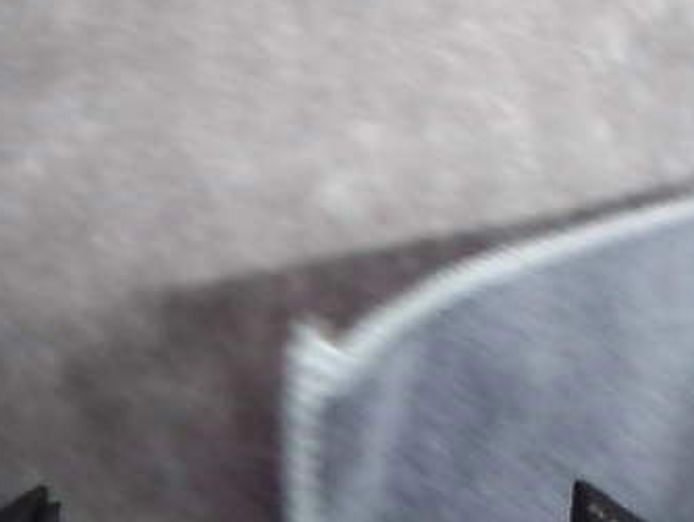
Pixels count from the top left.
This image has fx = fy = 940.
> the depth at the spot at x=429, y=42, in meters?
about 0.216m
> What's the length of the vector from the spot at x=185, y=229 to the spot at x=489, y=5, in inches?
about 4.5in
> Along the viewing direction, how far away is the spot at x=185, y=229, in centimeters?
about 15.9cm
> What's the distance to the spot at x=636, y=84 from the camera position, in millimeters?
about 278mm
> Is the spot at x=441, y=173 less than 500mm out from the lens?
yes
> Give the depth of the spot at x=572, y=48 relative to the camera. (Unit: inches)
about 10.2in
